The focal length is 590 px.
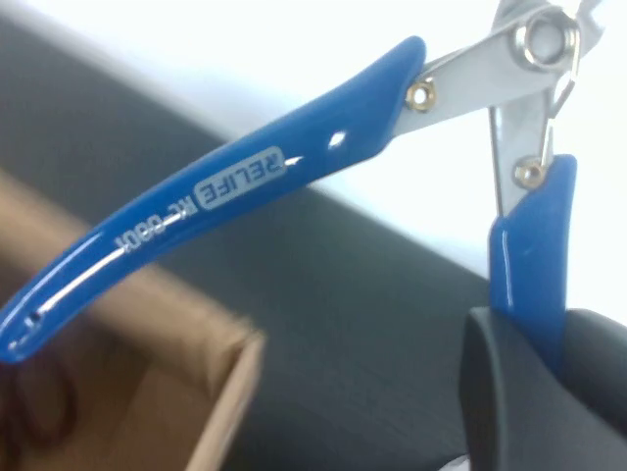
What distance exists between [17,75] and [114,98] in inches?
2.95

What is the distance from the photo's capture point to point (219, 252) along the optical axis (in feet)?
1.27

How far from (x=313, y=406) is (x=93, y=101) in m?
0.27

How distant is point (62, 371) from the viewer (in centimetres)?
34.2

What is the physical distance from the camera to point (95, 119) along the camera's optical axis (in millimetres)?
431

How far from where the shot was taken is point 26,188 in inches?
15.64

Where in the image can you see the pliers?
[246, 181]

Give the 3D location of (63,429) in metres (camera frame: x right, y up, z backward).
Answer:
(-0.133, -0.103, -0.328)

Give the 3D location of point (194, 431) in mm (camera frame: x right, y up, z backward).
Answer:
(-62, -106, -331)

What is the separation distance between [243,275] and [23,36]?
274 mm

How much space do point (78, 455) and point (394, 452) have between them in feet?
0.56

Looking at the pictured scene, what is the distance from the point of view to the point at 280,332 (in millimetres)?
361

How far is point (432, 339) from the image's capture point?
36.8cm

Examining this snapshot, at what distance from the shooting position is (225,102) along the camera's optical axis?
465 mm

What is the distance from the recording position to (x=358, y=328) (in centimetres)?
36.7
